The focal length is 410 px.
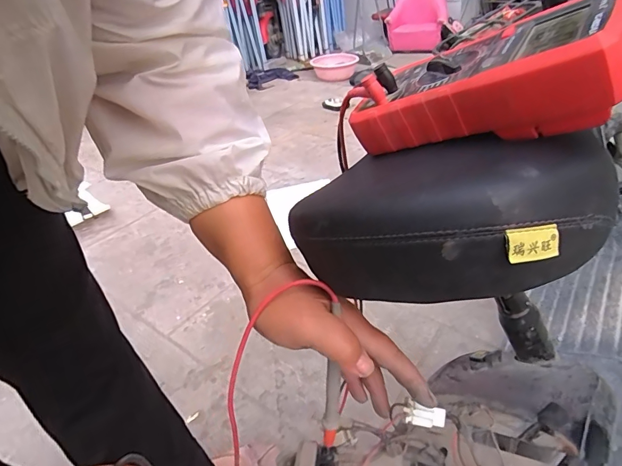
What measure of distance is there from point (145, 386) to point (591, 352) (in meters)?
0.664

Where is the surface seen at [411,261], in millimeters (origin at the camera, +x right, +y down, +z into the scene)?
(53, 14, 209)

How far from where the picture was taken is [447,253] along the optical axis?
20.0cm

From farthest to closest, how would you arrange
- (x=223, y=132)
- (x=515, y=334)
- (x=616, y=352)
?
(x=616, y=352)
(x=515, y=334)
(x=223, y=132)

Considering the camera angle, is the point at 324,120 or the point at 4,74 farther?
the point at 324,120

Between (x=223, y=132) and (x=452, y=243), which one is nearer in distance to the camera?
(x=452, y=243)

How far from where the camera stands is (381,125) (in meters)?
0.283

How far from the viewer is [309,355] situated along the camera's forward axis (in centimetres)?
100.5

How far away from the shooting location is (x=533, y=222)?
0.189m

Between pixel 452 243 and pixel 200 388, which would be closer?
pixel 452 243

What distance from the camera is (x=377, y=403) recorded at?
1.124 ft

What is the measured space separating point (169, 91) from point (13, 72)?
0.103 metres

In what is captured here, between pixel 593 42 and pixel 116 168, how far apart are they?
1.033 feet

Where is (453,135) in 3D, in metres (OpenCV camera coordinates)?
(0.095, -0.065, 0.255)

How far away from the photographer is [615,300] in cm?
62.9

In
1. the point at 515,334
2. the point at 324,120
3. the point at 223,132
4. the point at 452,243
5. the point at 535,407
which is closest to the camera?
the point at 452,243

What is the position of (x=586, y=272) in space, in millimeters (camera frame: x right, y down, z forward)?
(519, 73, 718)

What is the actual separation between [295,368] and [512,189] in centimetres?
88.9

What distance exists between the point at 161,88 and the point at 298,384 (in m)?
0.818

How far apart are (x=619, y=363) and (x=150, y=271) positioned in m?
1.286

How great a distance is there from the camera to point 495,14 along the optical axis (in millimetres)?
848

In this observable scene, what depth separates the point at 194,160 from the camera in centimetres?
29.7

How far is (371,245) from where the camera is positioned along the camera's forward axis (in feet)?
0.719
